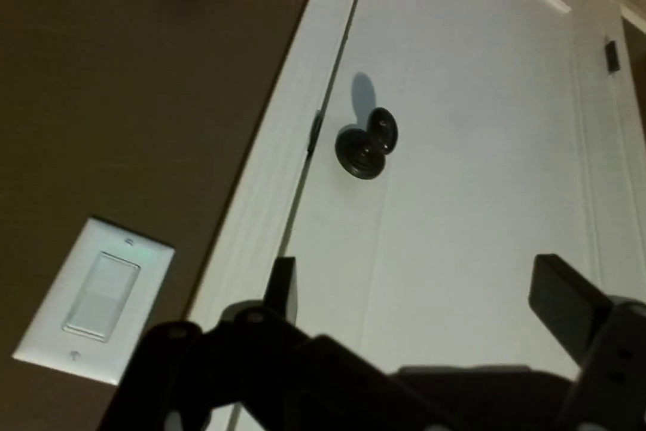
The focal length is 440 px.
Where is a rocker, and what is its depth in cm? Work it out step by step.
Location: (101, 297)
Endpoints: (84, 335), (119, 259)
Size in the image = sqrt((119 - 84)^2 + (335 - 259)^2) = 84 px
Real size: about 6.4 cm
Depth = focal length * real size / size in the image = 440 * 6.4 / 84 = 33.5 cm
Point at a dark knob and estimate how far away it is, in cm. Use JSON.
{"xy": [365, 144], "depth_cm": 52.6}
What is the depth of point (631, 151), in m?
0.856
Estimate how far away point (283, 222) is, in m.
0.461
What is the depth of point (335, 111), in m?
0.556
